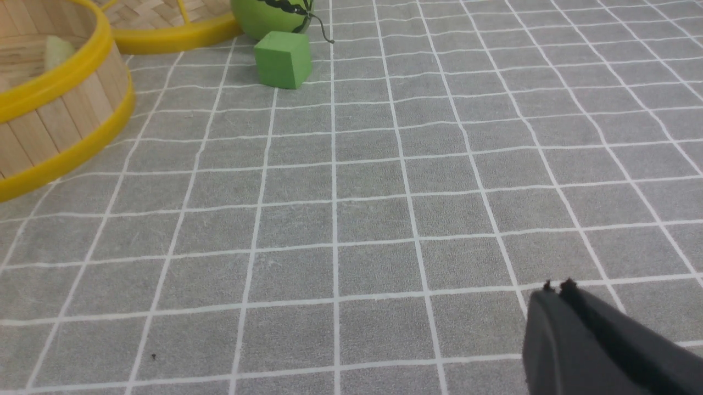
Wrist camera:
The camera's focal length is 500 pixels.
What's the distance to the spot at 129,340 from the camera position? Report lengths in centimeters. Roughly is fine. That's 26 cm.
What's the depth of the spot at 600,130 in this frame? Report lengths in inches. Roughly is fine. Its depth is about 15 in.
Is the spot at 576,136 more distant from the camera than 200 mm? yes
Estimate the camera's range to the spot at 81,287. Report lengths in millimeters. 282 mm from the camera.
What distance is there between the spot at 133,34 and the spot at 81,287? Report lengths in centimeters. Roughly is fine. It comes to 29 cm.
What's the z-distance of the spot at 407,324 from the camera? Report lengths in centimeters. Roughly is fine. It's about 26 cm away.
